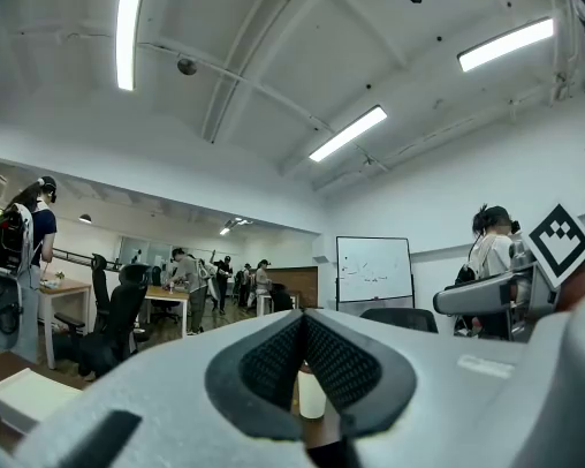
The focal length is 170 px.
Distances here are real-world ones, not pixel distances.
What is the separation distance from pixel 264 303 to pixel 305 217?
214.3 cm

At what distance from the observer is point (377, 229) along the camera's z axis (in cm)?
289.5

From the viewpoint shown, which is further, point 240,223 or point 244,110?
point 240,223

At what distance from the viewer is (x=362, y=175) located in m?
3.15

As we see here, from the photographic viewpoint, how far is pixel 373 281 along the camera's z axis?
2203 mm

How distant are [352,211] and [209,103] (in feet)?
10.40

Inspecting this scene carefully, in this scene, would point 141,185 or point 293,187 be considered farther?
point 293,187

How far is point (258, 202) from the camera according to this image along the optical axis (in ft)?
10.10

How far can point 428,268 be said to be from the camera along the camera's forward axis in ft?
7.03

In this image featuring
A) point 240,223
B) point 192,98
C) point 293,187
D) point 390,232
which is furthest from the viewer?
point 240,223

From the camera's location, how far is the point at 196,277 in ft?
8.87

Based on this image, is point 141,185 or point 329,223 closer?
point 141,185

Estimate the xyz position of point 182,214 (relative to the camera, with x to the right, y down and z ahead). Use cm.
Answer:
(-348.4, -58.0, 498.3)

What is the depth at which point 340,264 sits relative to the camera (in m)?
2.25

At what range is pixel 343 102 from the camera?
197.6 centimetres

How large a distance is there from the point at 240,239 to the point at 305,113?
4.42 m

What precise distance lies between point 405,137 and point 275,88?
2125 millimetres

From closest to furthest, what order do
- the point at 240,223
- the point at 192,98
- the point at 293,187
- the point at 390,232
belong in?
the point at 192,98 → the point at 390,232 → the point at 293,187 → the point at 240,223

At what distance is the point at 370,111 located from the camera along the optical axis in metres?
1.50

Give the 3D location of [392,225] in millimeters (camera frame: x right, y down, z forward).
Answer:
(1674, -137, 2673)

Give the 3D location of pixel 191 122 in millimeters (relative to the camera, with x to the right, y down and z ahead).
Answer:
(-1707, -1850, 2377)

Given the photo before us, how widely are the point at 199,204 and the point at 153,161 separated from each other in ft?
3.26

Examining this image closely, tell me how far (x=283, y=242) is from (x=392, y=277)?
3.57 metres
